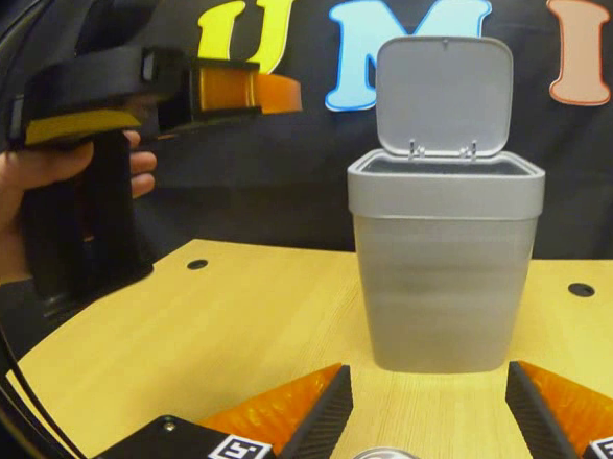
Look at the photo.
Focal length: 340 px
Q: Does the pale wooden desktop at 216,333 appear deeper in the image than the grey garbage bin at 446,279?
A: Yep
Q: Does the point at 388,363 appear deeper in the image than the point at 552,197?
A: Nope
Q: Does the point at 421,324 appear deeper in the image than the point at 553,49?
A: Nope
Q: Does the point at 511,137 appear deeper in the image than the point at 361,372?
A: Yep
